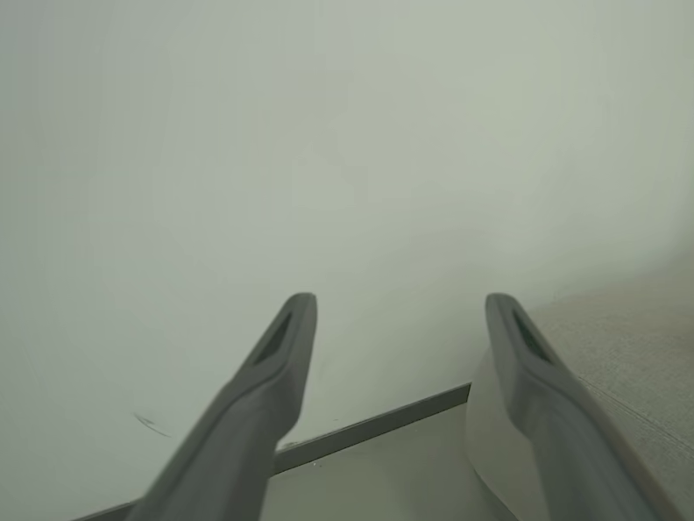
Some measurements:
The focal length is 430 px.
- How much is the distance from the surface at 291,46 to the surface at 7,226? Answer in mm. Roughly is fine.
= 400
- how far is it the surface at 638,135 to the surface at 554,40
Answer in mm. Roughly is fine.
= 339
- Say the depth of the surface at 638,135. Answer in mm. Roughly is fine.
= 853
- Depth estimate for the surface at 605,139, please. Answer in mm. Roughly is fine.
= 822
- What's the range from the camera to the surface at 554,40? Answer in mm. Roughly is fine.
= 696
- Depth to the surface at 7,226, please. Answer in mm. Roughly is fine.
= 540
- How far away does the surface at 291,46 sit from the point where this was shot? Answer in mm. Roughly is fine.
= 570
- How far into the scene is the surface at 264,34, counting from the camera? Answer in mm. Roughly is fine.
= 555
